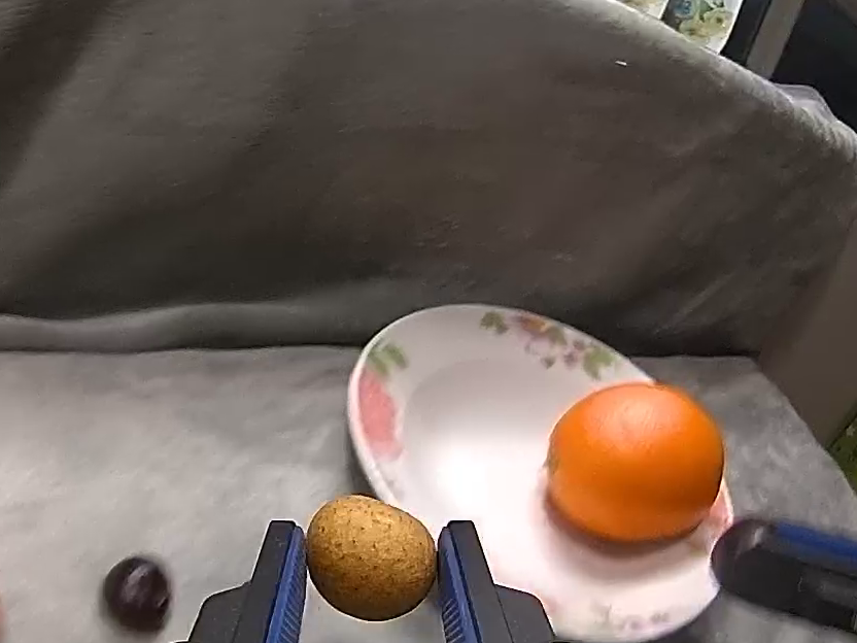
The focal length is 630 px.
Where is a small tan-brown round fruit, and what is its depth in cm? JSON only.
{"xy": [370, 554], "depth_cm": 11.4}
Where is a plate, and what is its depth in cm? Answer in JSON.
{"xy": [461, 396], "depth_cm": 28.6}
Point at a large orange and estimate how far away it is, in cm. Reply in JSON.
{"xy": [632, 462], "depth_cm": 21.9}
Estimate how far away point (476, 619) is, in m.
0.088
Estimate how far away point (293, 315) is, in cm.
30.0
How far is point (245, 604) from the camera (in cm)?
9.3
